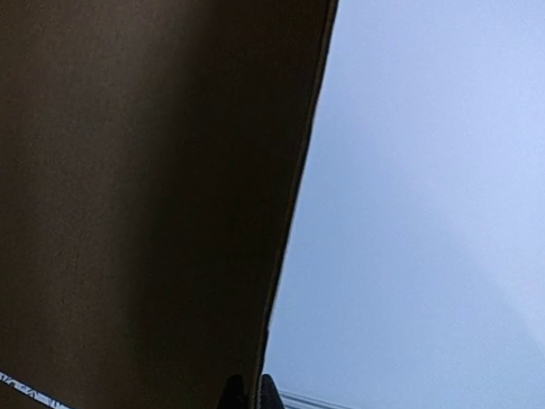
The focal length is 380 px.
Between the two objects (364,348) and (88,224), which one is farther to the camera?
(364,348)

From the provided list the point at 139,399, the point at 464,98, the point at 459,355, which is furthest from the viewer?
the point at 459,355

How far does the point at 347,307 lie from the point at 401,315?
10.3 centimetres

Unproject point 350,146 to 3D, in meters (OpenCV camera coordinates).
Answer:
(0.129, -0.095, 0.625)

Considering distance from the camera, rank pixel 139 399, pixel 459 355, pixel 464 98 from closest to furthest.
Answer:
1. pixel 139 399
2. pixel 464 98
3. pixel 459 355

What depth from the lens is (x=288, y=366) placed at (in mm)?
759

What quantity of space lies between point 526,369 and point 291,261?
53.1 centimetres

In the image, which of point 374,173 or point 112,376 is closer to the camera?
point 112,376

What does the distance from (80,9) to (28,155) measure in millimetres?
69

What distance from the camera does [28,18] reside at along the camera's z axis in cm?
14.0

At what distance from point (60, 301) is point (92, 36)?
11.5 centimetres

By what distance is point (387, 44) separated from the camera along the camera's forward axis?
22.35 inches

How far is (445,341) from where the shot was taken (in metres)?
0.643

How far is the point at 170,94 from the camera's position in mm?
140

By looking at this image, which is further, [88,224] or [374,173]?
[374,173]

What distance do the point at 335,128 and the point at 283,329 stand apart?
0.401 metres

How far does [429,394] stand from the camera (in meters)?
0.675

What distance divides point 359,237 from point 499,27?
0.432 m

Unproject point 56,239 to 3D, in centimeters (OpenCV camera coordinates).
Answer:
(-9.0, 1.6, 14.3)

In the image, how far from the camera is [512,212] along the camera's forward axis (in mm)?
562

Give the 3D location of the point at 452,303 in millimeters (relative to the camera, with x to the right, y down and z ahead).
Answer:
(325, 179, 626)

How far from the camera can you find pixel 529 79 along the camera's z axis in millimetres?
506

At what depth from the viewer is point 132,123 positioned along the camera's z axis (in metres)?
0.142
